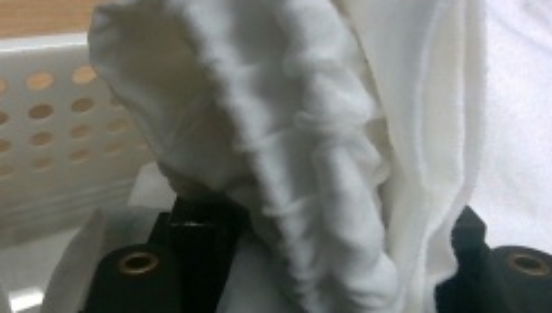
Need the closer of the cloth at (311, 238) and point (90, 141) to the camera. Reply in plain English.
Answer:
In the comparison between the cloth at (311, 238) and point (90, 141), the closer to the camera is the cloth at (311, 238).
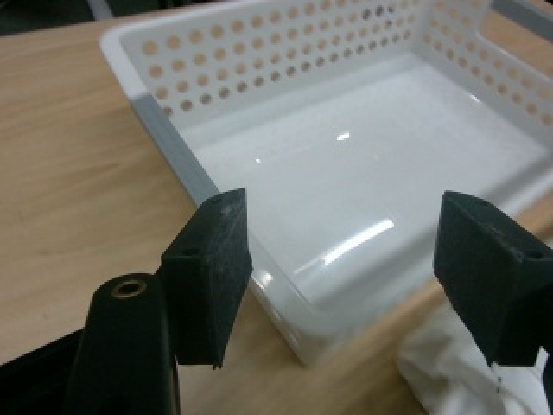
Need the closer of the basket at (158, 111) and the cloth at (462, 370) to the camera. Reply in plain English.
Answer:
In the comparison between the basket at (158, 111) and the cloth at (462, 370), the closer to the camera is the cloth.
